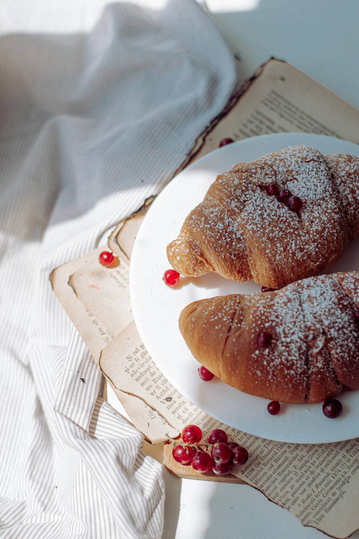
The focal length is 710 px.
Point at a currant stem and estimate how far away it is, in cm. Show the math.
Position in the image: (188, 445)
Endpoints: (166, 437), (211, 448)
Span in pixels = √((211 − 166)² + (448 − 437)²) = 46 px
Real span ≈ 3.0 cm
Depth = focal length × real span / span in pixels = 710 × 3.0 / 46 = 46.3 cm
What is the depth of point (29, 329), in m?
0.55
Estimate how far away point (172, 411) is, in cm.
47.2
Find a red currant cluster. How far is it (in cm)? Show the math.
Position in the image: (208, 450)
Endpoints: (168, 438), (247, 459)
Span in pixels = √((247 − 168)² + (459 − 438)²) = 82 px
Real span ≈ 5.2 cm
Depth = focal length × real span / span in pixels = 710 × 5.2 / 82 = 45.0 cm
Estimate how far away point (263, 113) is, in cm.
55.9
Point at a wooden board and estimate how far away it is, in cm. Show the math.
Position in the image: (190, 470)
Endpoints: (163, 459), (245, 483)
Span in pixels = √((245 − 163)² + (483 − 459)²) = 85 px
Real span ≈ 5.6 cm
Depth = focal length × real span / span in pixels = 710 × 5.6 / 85 = 46.8 cm
